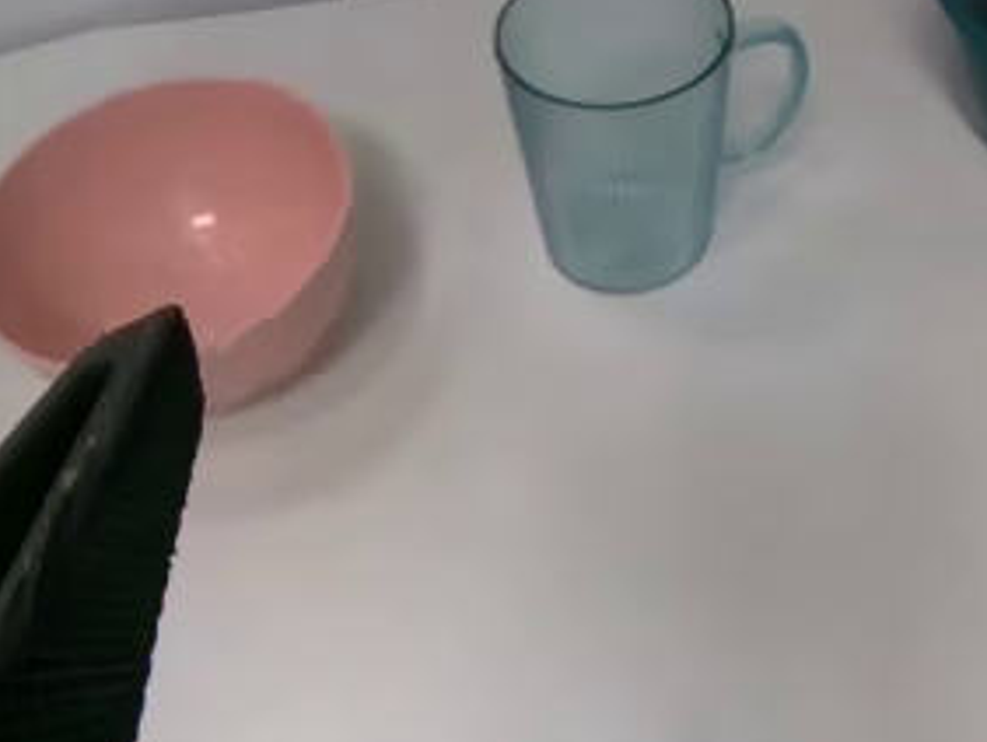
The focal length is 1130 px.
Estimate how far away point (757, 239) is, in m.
0.475
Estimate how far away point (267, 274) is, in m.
0.487
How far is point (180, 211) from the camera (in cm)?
49.2
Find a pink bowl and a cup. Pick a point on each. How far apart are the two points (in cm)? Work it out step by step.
Pink bowl: at (162, 225), depth: about 49.1 cm
Cup: at (624, 120), depth: about 37.8 cm
Gap across the image: about 19.2 cm
Depth gap = 49.1 - 37.8 = 11.3 cm
Distance = sqrt(gap across the image^2 + depth gap^2) = sqrt(19.2^2 + 11.3^2) = 22.3 cm
